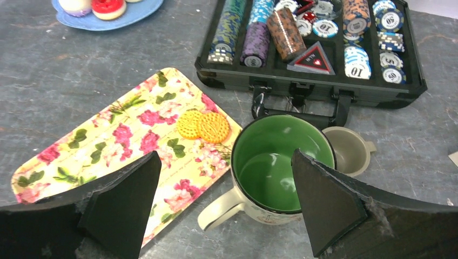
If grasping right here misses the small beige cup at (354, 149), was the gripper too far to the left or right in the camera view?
Left.
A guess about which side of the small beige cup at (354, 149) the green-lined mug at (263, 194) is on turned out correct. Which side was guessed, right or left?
Left.
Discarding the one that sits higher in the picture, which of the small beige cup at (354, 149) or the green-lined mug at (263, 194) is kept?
The green-lined mug.
